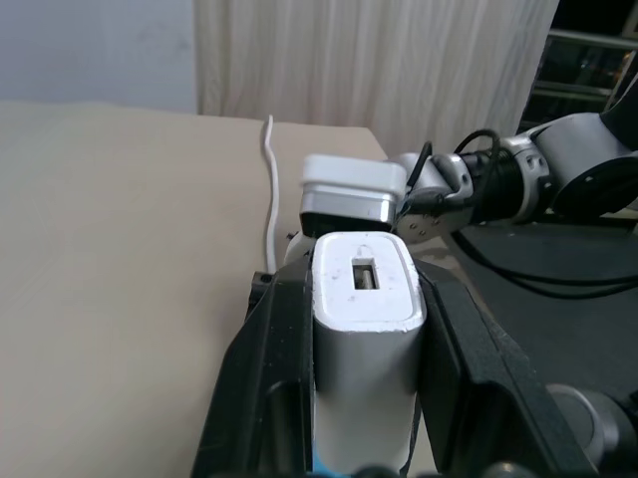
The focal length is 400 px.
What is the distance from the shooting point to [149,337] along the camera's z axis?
0.237 meters

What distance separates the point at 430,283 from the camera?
8.1 centimetres

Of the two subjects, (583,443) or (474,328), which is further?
(583,443)

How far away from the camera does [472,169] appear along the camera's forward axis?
0.279 metres

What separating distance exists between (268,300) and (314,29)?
5.346 ft

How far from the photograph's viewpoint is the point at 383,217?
0.160 meters

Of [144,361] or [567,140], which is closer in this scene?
[144,361]

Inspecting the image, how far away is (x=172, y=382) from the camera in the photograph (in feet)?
0.696

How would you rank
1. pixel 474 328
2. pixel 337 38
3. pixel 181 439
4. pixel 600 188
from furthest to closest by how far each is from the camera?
pixel 337 38 > pixel 600 188 > pixel 181 439 > pixel 474 328

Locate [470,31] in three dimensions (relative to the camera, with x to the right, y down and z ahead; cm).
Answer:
(59.5, -82.9, 155.1)

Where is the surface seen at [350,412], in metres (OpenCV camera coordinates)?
(0.006, 0.036, 0.082)

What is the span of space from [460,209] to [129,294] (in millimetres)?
235

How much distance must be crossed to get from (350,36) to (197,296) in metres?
1.503

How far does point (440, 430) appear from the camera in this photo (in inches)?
2.68

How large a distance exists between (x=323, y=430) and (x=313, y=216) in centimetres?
9.4

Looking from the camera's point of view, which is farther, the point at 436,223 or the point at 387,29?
the point at 387,29

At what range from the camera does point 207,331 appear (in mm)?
246

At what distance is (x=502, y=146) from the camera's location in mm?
290

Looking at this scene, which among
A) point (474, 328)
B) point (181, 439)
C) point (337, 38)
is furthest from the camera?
point (337, 38)

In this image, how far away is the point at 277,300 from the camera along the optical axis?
0.075 m

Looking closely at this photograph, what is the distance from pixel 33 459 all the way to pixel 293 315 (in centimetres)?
17.9

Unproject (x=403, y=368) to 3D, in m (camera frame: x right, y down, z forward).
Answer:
(0.016, 0.025, 0.075)

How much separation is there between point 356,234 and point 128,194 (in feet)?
1.178
